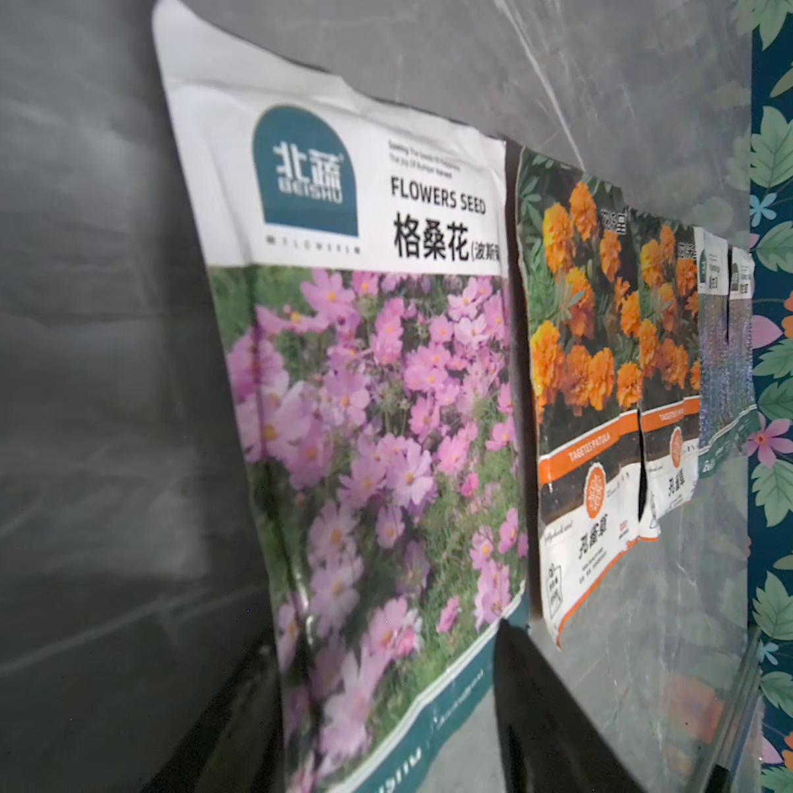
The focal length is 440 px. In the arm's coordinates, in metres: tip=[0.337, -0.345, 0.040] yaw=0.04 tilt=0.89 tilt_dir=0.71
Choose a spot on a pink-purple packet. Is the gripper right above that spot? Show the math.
Pink-purple packet: at (378, 412)
Spot straight below the gripper: (354, 624)
Offset right in the picture ≈ 0.005 m
Offset up in the picture ≈ 0.048 m
Picture right, in the arm's axes = (cos(yaw), sin(yaw)) = (cos(0.04), sin(0.04)) = (0.999, 0.040)
Picture up, in the arm's axes = (-sin(yaw), cos(yaw)) = (-0.040, 0.999)
Move = offset right × picture right + offset up × picture up = 0.005 × (0.999, 0.040) + 0.048 × (-0.040, 0.999) = (0.003, 0.048) m
New position = tip + move = (0.337, -0.345) + (0.003, 0.048) = (0.340, -0.297) m
Length of the move = √(0.003² + 0.048²) = 0.048 m
Lined up (within 0.02 m)? 0.048 ≥ 0.02, so no
